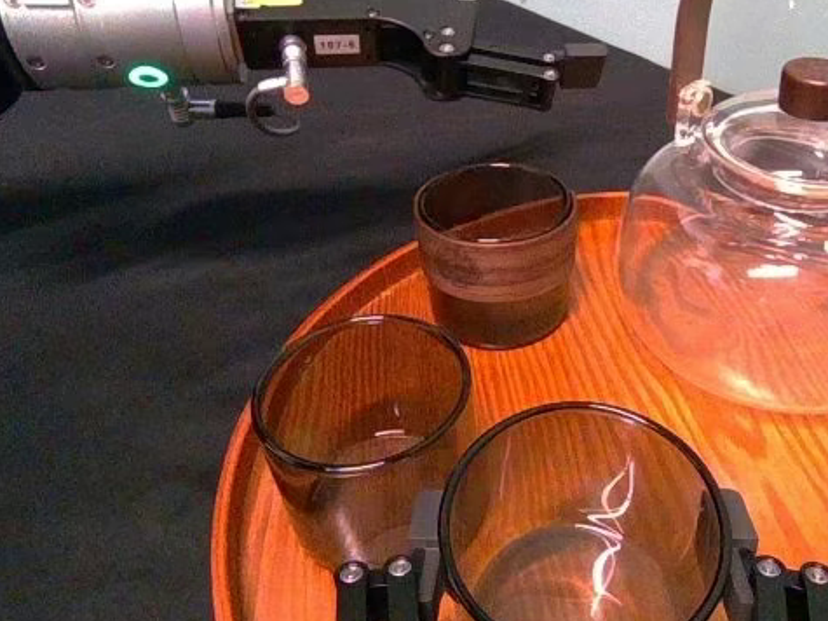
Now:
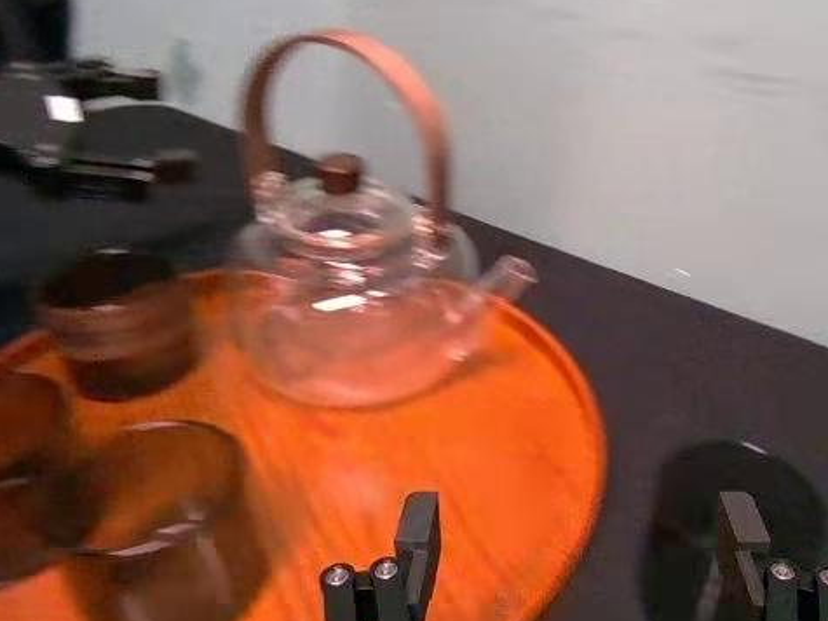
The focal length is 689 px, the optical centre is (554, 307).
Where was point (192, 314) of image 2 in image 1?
[576, 251]
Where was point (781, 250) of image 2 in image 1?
out of view
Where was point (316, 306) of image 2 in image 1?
[750, 269]
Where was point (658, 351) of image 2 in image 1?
out of view
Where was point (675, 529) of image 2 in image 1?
out of view
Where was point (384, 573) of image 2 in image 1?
on the gripper
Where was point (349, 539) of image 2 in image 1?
hidden
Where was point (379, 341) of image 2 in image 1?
out of view
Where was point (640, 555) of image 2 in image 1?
out of view
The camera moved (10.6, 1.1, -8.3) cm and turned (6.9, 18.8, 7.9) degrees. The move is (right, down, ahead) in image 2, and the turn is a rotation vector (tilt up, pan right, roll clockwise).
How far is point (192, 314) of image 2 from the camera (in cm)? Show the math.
In image 1: (576, 251)
Lens distortion: small
With the camera's turn undone = (576, 251) rotated by (-6.9, -18.8, -7.9) degrees = (342, 348)
Shift in x = 342 − 192 = 150 px
Pixels from centre = 342 − 554 = -212 px
Depth = (focal length × move right − pixels from centre × move ahead) ÷ shift = (689 × 10.6 − (-212) × (-8.3)) ÷ 150 = (7303.4 − 1759.6) ÷ 150 = 5543.8 ÷ 150 = 37.0 cm
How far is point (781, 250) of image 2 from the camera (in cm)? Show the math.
In image 1: out of view, so can't triangulate
Estimated depth ≈ 47.3 cm
